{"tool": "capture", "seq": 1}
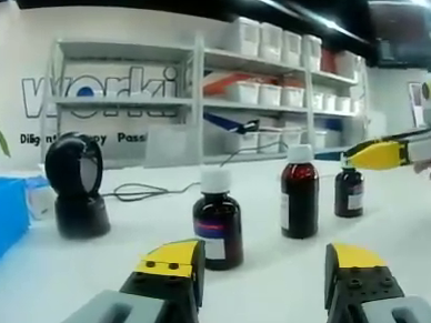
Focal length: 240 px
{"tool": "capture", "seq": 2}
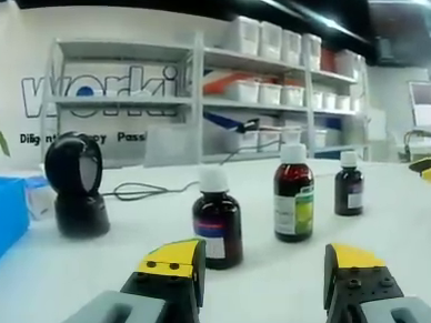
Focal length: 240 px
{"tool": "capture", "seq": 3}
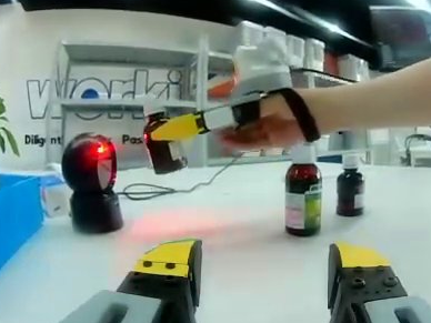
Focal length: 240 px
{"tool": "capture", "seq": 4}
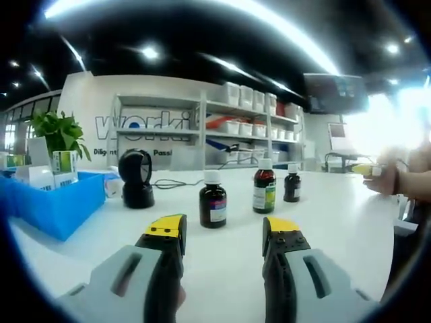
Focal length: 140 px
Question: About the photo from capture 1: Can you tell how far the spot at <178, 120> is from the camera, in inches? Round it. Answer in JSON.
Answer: {"answer_in": 97}

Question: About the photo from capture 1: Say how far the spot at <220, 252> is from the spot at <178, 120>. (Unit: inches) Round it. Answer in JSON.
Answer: {"answer_in": 92}

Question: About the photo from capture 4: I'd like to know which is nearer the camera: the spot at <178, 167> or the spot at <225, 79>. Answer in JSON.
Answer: {"answer": "spot at <178, 167>"}

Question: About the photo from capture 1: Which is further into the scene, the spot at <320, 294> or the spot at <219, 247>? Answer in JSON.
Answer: {"answer": "spot at <219, 247>"}

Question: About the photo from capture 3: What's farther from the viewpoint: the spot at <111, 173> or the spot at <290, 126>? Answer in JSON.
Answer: {"answer": "spot at <111, 173>"}

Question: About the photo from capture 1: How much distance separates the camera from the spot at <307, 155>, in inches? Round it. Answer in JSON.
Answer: {"answer_in": 11}

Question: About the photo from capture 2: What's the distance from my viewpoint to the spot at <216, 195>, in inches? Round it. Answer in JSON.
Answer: {"answer_in": 8}

